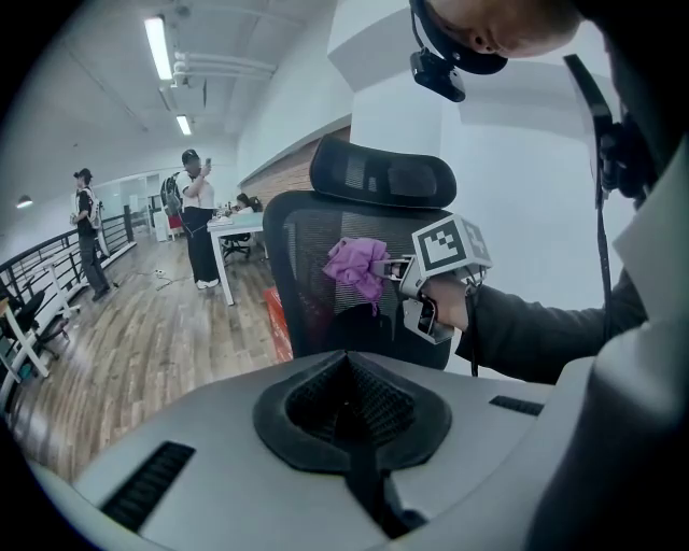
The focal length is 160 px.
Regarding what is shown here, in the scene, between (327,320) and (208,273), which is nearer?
(327,320)

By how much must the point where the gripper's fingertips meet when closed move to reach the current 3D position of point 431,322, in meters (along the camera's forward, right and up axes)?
(0.093, 0.113, -0.017)

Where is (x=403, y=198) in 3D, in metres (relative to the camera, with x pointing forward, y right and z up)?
(0.370, 0.148, 0.181)

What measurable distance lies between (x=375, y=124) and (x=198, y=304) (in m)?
2.06

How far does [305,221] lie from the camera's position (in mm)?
321

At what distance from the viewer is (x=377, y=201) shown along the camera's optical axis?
14.08 inches

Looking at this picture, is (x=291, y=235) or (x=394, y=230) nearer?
(x=291, y=235)

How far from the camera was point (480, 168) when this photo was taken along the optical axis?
415 millimetres

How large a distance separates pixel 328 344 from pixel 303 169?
1.51m

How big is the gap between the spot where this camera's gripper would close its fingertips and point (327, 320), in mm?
233

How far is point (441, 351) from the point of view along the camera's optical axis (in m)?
0.41

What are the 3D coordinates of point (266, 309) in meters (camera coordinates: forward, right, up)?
(1.420, -0.724, -0.358)

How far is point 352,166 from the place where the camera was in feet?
1.06

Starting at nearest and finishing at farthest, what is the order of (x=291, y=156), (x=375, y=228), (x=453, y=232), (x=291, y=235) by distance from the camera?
(x=453, y=232) → (x=291, y=235) → (x=375, y=228) → (x=291, y=156)

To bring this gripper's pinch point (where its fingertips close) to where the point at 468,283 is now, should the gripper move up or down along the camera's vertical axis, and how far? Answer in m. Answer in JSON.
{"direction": "up", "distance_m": 0.038}

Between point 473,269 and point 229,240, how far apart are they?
321.8 centimetres

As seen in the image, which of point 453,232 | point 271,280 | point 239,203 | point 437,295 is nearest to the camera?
point 453,232

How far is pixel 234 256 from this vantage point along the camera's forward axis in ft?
8.58

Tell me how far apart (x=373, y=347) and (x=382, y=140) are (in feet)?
2.23

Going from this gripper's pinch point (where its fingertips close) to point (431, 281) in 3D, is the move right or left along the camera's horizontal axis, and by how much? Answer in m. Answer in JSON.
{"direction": "right", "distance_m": 0.106}

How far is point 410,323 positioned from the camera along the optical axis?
0.22 metres

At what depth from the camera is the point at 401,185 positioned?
0.37 metres

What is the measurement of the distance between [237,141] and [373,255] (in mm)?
5260

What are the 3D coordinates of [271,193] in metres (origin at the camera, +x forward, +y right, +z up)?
(2.047, -1.008, 1.102)

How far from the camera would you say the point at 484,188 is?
0.43 m

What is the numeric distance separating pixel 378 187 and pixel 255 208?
2885 millimetres

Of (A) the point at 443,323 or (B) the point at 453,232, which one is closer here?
(B) the point at 453,232
